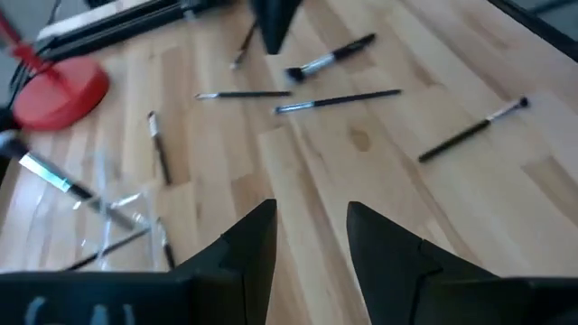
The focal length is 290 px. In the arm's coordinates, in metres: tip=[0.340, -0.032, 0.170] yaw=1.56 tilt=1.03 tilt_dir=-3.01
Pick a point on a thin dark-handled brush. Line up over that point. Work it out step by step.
Thin dark-handled brush: at (305, 105)
Spot straight below the gripper: (352, 309)
Error right in the picture ≈ -0.026 m
Error up in the picture ≈ 0.229 m
Picture right, in the arm's axes = (cos(yaw), sin(yaw)) = (cos(1.56), sin(1.56)) = (0.011, 1.000)
Picture up, in the arm's axes = (-sin(yaw), cos(yaw)) = (-1.000, 0.011)
Move = error right × picture right + error up × picture up = -0.026 × (0.011, 1.000) + 0.229 × (-1.000, 0.011) = (-0.229, -0.023) m
New position = tip + move = (0.340, -0.032) + (-0.229, -0.023) = (0.111, -0.055) m
Distance to move = √((-0.229)² + (-0.023)²) = 0.230 m
Already lined up (within 0.02 m)? 0.230 ≥ 0.02, so no
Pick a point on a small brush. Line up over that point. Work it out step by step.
Small brush: at (298, 73)
Spot straight below the gripper: (352, 309)
Error right in the picture ≈ -0.032 m
Error up in the picture ≈ 0.276 m
Picture right, in the arm's axes = (cos(yaw), sin(yaw)) = (cos(1.56), sin(1.56)) = (0.011, 1.000)
Picture up, in the arm's axes = (-sin(yaw), cos(yaw)) = (-1.000, 0.011)
Move = error right × picture right + error up × picture up = -0.032 × (0.011, 1.000) + 0.276 × (-1.000, 0.011) = (-0.276, -0.029) m
New position = tip + move = (0.340, -0.032) + (-0.276, -0.029) = (0.064, -0.061) m
Distance to move = √((-0.276)² + (-0.029)²) = 0.278 m
Already lined up (within 0.02 m)? 0.278 ≥ 0.02, so no
